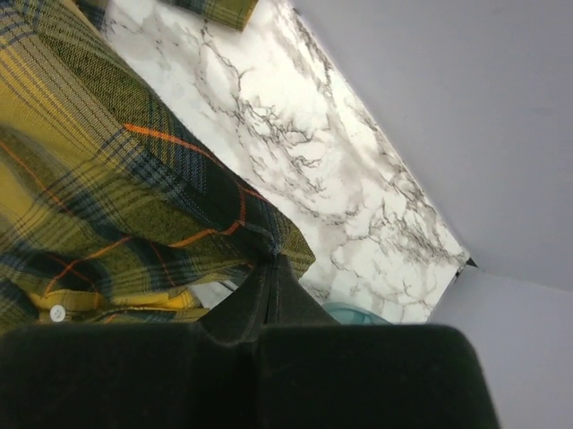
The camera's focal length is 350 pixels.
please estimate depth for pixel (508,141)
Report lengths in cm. 32.2
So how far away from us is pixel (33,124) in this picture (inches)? 4.8
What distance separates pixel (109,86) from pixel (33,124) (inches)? 1.2
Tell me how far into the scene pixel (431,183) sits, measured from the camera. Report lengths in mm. 452
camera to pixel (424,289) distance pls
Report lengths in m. 0.486
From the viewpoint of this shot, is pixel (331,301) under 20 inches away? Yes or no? Yes.
